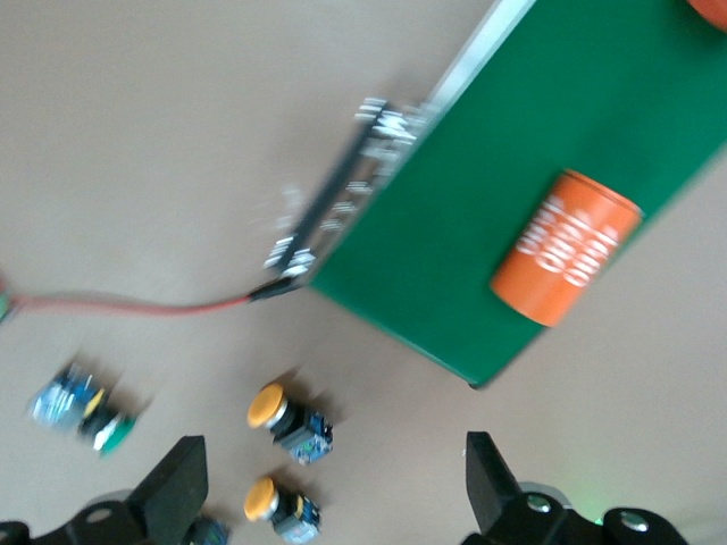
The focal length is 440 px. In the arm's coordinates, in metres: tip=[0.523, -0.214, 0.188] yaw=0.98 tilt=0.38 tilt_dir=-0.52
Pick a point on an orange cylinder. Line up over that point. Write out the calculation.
Orange cylinder: at (576, 229)
Going straight down, the gripper lands at: (343, 282)
Gap right in the image ≈ 0.134 m
Gap up in the image ≈ 0.039 m
Image right, in the arm's axes = (cos(yaw), sin(yaw)) = (cos(0.98), sin(0.98)) = (0.557, 0.830)
Image up, in the arm's axes = (-sin(yaw), cos(yaw)) = (-0.830, 0.557)
Move = gap right × image right + gap up × image up = 0.134 × (0.557, 0.830) + 0.039 × (-0.830, 0.557) = (0.042, 0.133) m
Goal = tip + move = (0.523, -0.214) + (0.042, 0.133) = (0.565, -0.081) m
Length of the move = √(0.042² + 0.133²) = 0.139 m
Lined up to begin with (within 0.02 m)? 0.139 ≥ 0.02, so no
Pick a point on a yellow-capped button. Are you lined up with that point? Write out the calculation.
Yellow-capped button: at (268, 402)
Going straight down, the gripper lands at: (343, 282)
Gap right in the image ≈ -0.071 m
Gap up in the image ≈ -0.139 m
Image right, in the arm's axes = (cos(yaw), sin(yaw)) = (cos(0.98), sin(0.98)) = (0.557, 0.830)
Image up, in the arm's axes = (-sin(yaw), cos(yaw)) = (-0.830, 0.557)
Move = gap right × image right + gap up × image up = -0.071 × (0.557, 0.830) + (-0.139) × (-0.830, 0.557) = (0.076, -0.136) m
Goal = tip + move = (0.523, -0.214) + (0.076, -0.136) = (0.599, -0.350) m
Length of the move = √(0.076² + (-0.136)²) = 0.156 m
Lined up (within 0.02 m)? 0.156 ≥ 0.02, so no
